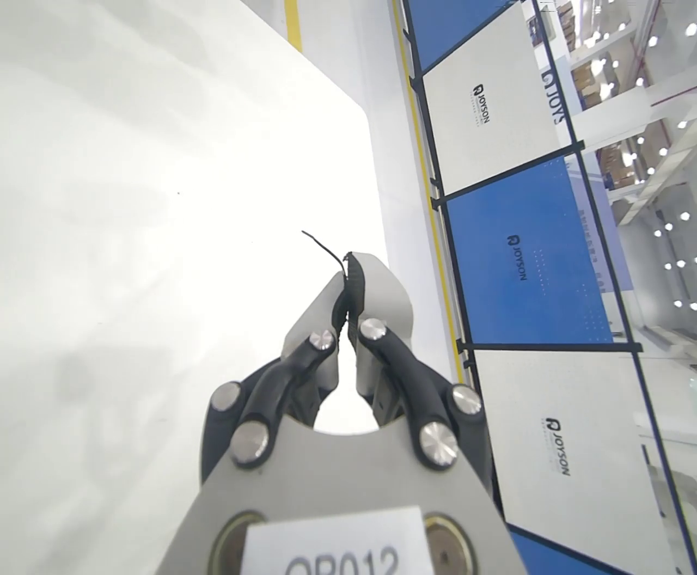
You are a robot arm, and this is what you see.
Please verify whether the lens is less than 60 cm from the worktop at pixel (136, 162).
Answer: Yes.
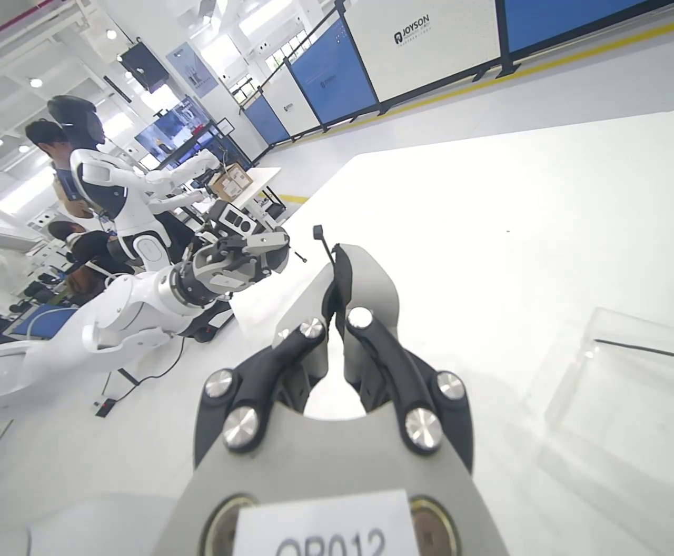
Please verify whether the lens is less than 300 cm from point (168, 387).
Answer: Yes.
